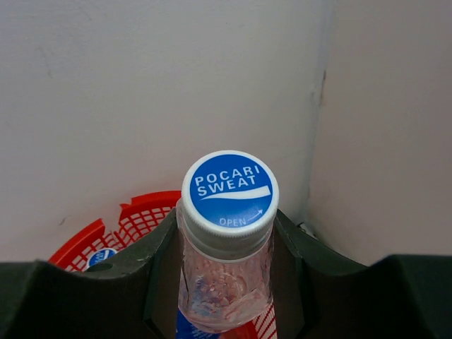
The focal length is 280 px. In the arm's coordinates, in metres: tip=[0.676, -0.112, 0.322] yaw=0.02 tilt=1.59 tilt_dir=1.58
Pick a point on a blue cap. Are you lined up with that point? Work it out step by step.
Blue cap: at (229, 191)
Spot straight below the gripper: (225, 215)
Offset right in the image ~ 0.005 m
Offset up in the image ~ -0.019 m (as if seen from straight overhead; perspective puts the point's pixel above the landing spot)
Image right, in the arm's axes = (cos(yaw), sin(yaw)) = (cos(0.02), sin(0.02)) = (1.000, 0.020)
Image up, in the arm's axes = (-sin(yaw), cos(yaw)) = (-0.020, 1.000)
Move = offset right * image right + offset up * image up = 0.005 * (1.000, 0.020) + (-0.019) * (-0.020, 1.000) = (0.005, -0.019) m
New position = tip + move = (0.676, -0.112) + (0.005, -0.019) = (0.681, -0.131) m
Length of the move = sqrt(0.005**2 + (-0.019)**2) = 0.01965 m
Lined up (within 0.02 m)? 0.01965 < 0.02, so yes
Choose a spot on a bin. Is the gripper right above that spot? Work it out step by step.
Bin: at (147, 220)
Spot straight below the gripper: (225, 215)
Offset right in the image ~ -0.096 m
Offset up in the image ~ 0.084 m
Image right, in the arm's axes = (cos(yaw), sin(yaw)) = (cos(0.02), sin(0.02)) = (1.000, 0.020)
Image up, in the arm's axes = (-sin(yaw), cos(yaw)) = (-0.020, 1.000)
Move = offset right * image right + offset up * image up = -0.096 * (1.000, 0.020) + 0.084 * (-0.020, 1.000) = (-0.098, 0.082) m
New position = tip + move = (0.676, -0.112) + (-0.098, 0.082) = (0.578, -0.030) m
Length of the move = sqrt((-0.098)**2 + 0.082**2) = 0.128 m
Lined up (within 0.02 m)? 0.128 >= 0.02, so no
